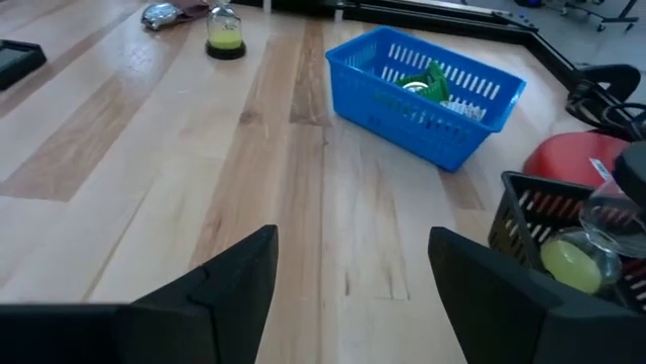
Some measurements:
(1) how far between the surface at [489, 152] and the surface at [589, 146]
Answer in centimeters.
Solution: The direct distance between the surface at [489, 152] and the surface at [589, 146] works out to 8.2 cm.
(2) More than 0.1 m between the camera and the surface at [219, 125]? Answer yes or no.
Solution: Yes
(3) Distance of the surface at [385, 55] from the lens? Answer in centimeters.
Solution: The surface at [385, 55] lies at roughly 35.1 cm from the camera.
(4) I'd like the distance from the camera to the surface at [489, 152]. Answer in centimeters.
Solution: The surface at [489, 152] appears at a camera distance of 30.8 cm.
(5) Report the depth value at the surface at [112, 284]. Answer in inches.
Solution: Along the camera's viewing axis, the surface at [112, 284] is 6.9 in out.
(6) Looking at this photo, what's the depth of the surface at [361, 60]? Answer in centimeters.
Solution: Along the camera's viewing axis, the surface at [361, 60] is 32.8 cm out.
